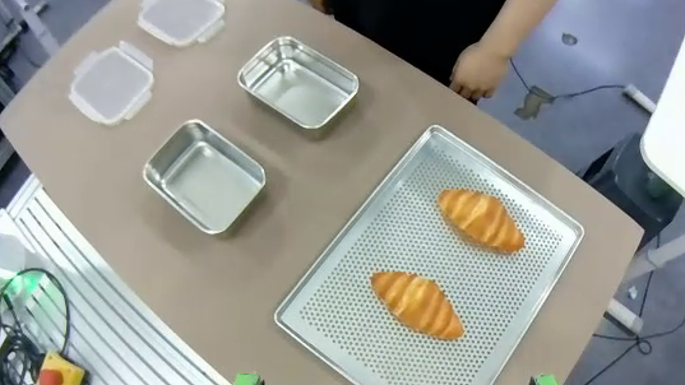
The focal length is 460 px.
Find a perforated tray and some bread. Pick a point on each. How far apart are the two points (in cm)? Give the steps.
Perforated tray: at (433, 381), depth ~ 63.4 cm
Bread: at (413, 298), depth ~ 61.9 cm
Gap in the image plane ~ 12.4 cm
Depth gap = 63.4 - 61.9 = 1.5 cm
Distance = sqrt(gap in the image plane**2 + depth gap**2) = sqrt(12.4**2 + 1.5**2) = 12.5 cm
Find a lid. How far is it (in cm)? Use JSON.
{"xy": [184, 14], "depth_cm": 78.7}
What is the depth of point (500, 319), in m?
0.667
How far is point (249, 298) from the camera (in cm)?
65.0
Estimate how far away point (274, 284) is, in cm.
65.8
